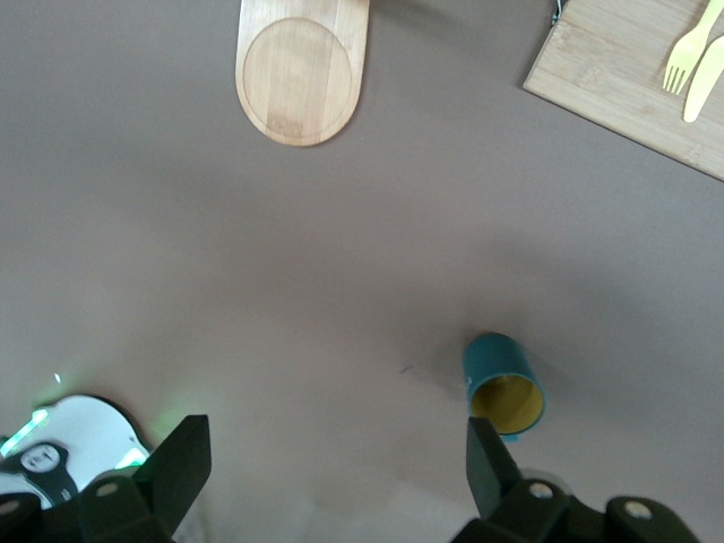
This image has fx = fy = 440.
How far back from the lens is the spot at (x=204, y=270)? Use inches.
Roughly 22.4 in.
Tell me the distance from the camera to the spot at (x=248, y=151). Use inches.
Roughly 20.2 in.
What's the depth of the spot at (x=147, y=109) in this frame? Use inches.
Roughly 20.1 in.
